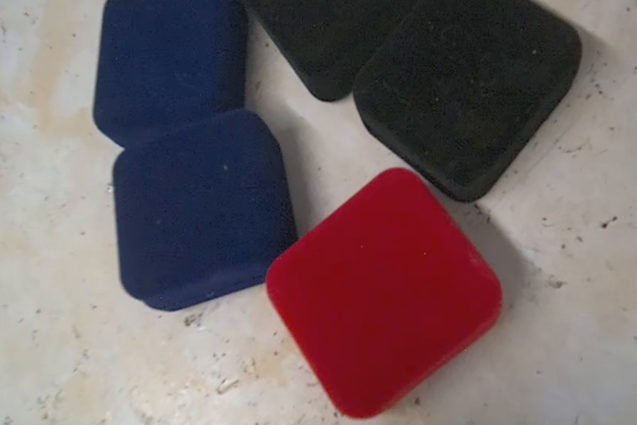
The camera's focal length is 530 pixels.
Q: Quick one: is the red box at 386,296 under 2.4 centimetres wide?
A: no
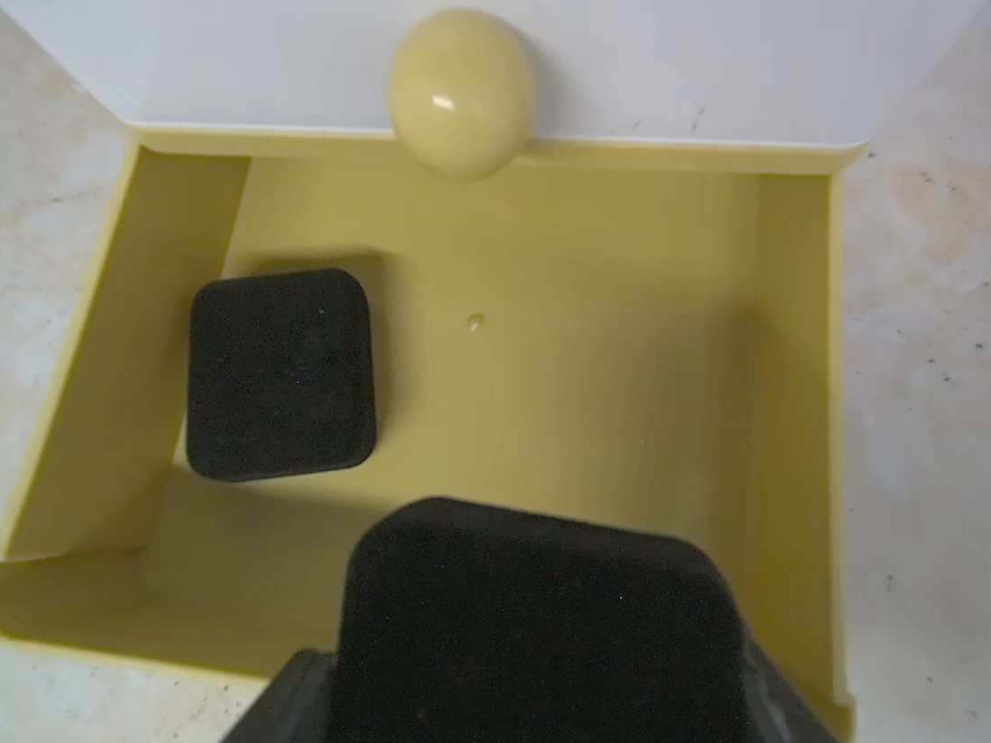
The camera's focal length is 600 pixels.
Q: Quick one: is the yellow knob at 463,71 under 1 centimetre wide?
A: no
